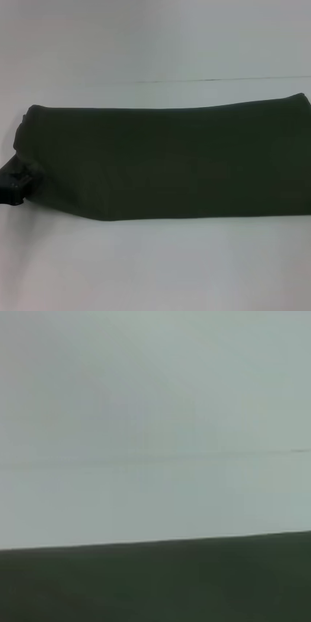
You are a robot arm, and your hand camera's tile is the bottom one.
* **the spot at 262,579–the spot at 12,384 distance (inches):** 8
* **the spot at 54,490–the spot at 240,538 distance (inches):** 4
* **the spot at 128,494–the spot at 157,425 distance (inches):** 4
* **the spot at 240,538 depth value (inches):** 17
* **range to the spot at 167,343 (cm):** 64
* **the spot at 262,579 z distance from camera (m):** 0.40
